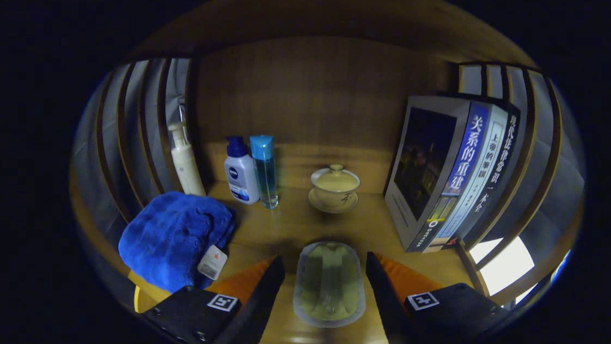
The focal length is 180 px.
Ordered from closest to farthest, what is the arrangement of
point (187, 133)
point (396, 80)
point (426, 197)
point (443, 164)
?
point (443, 164), point (426, 197), point (396, 80), point (187, 133)

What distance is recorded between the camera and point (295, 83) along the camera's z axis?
290 mm

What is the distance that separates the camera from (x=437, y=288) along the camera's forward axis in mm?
59

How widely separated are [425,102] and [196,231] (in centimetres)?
35.9

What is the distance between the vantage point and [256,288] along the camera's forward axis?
0.283 ft

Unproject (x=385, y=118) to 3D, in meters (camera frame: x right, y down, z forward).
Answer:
(0.142, -0.118, 0.292)

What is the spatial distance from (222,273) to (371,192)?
13.41 inches

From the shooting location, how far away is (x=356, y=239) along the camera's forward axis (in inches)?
9.83

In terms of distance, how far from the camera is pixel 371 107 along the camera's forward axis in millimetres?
287

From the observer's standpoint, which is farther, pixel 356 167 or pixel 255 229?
pixel 356 167

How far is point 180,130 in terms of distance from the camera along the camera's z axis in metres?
0.269

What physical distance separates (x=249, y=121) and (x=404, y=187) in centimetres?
32.4

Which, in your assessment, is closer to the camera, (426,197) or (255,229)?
(426,197)

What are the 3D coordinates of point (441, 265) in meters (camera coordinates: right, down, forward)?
(0.201, 0.157, 0.171)

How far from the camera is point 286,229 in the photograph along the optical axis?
0.276m

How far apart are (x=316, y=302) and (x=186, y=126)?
389mm

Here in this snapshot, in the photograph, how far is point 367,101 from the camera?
283 millimetres
